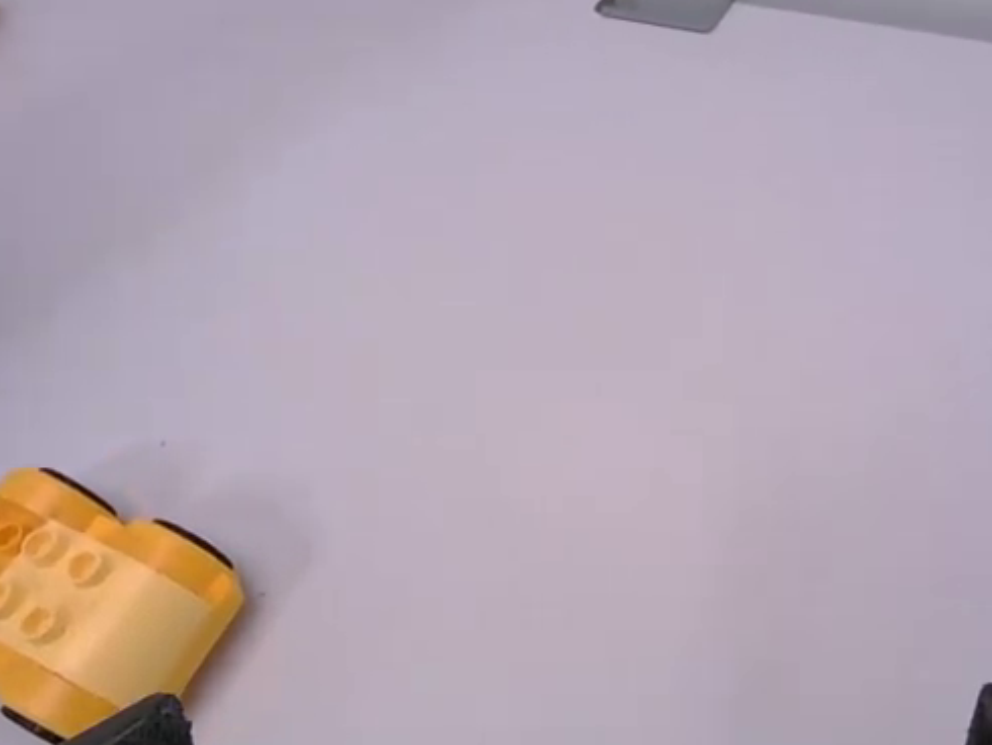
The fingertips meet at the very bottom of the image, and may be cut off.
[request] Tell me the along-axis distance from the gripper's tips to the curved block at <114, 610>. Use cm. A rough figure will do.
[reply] 9 cm
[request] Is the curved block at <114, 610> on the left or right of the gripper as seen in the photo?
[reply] left
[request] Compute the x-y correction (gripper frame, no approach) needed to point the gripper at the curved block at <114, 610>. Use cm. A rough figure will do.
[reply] left: 12 cm / down: 5 cm
